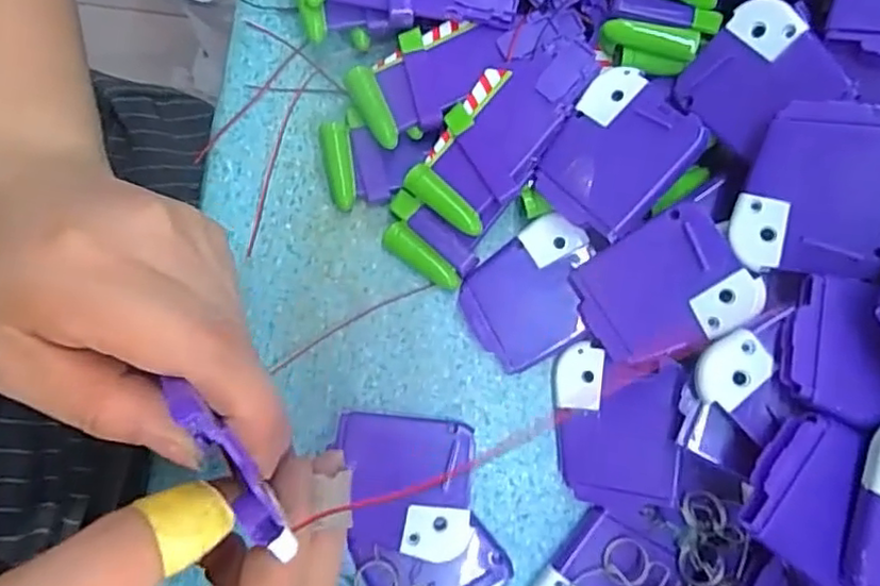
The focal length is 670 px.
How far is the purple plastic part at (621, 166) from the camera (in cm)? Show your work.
Edges: (665, 87), (551, 208)
Physical span ≈ 6.6 cm
Span in the image = √((665 - 551)² + (208 - 87)²) = 166 px
Depth = focal length × physical span / span in the image = 670 × 6.6 / 166 = 26.6 cm
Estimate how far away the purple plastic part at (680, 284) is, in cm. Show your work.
Edges: (593, 339), (732, 249)
Physical span ≈ 6.5 cm
Span in the image = √((732 - 593)² + (339 - 249)²) = 166 px
Depth = focal length × physical span / span in the image = 670 × 6.5 / 166 = 26.2 cm
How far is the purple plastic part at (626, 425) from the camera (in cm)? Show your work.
Edges: (592, 343), (592, 504)
Physical span ≈ 6.5 cm
Span in the image = 504 - 343 = 161 px
Depth = focal length × physical span / span in the image = 670 × 6.5 / 161 = 27.0 cm
